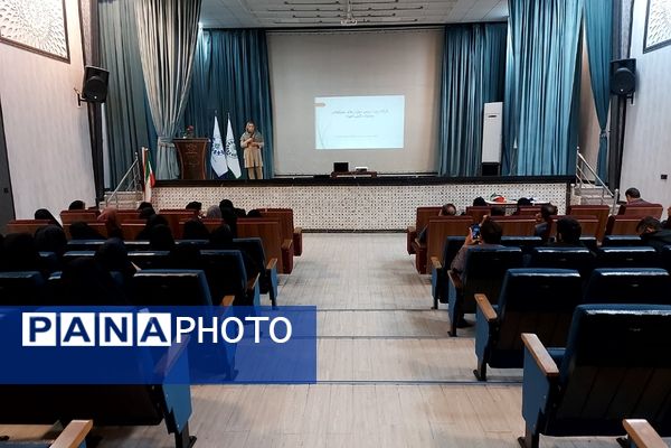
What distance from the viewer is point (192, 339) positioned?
9.25ft

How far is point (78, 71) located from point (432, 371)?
332 inches

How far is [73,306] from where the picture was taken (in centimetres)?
194

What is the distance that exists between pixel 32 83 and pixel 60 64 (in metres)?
0.94

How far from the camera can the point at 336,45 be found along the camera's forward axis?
11461 mm

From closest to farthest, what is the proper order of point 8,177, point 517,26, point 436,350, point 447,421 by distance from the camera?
point 447,421 → point 436,350 → point 8,177 → point 517,26

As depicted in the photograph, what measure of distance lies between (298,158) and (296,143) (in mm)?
382

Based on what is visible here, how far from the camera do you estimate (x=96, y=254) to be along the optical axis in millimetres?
2678

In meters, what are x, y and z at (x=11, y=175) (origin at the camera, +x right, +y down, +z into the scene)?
(-4.68, -0.70, 6.52)

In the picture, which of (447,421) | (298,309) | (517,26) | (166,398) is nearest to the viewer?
(166,398)

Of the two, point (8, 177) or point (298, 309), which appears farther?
point (8, 177)

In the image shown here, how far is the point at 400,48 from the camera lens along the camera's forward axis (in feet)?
37.3

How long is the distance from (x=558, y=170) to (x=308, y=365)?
30.4 ft

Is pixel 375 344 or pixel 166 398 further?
pixel 375 344

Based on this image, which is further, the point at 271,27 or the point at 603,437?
the point at 271,27

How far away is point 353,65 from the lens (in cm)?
1150

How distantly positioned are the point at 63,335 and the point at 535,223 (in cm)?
446

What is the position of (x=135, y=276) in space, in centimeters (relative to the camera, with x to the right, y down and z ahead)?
(-107, 28, 243)

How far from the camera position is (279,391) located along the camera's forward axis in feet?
9.16

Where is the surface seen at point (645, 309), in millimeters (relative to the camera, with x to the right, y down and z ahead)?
(1166, 321, 1695)

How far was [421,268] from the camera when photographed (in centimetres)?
523

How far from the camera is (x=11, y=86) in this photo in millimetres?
6531

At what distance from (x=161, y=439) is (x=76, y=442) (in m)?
0.97
